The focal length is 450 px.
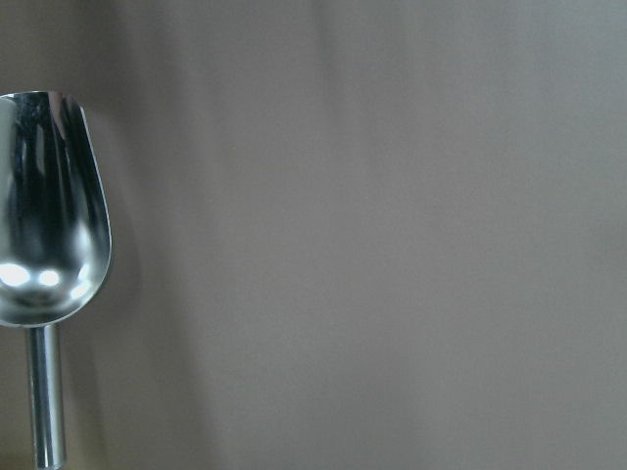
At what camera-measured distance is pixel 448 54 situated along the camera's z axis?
1.018 ft

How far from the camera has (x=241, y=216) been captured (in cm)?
31.8

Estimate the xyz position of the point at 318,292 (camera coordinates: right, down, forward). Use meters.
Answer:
(0.003, 0.043, 0.334)

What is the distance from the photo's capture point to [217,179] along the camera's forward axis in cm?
31.2

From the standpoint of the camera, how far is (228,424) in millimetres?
347

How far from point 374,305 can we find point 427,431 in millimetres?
118

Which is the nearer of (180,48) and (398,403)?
(180,48)

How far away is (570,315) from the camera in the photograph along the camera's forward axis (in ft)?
1.17

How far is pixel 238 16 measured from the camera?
293mm

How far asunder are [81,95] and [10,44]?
5.1 centimetres

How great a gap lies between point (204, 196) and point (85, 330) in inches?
5.09

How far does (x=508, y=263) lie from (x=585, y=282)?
0.07 meters

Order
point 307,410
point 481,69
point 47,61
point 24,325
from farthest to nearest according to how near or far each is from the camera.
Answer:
1. point 307,410
2. point 481,69
3. point 47,61
4. point 24,325

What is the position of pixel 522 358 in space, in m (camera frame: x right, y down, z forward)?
(0.165, 0.100, 0.360)

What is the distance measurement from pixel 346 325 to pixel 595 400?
22.3 cm

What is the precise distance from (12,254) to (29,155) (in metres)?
0.06

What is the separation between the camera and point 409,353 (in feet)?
1.15

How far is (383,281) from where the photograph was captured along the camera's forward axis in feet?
1.11

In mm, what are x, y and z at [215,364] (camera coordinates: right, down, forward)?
(-74, 98, 337)

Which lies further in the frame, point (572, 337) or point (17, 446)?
point (572, 337)

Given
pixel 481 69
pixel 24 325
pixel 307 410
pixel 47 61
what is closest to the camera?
pixel 24 325

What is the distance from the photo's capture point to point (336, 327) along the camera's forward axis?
341 mm

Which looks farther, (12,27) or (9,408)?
(9,408)
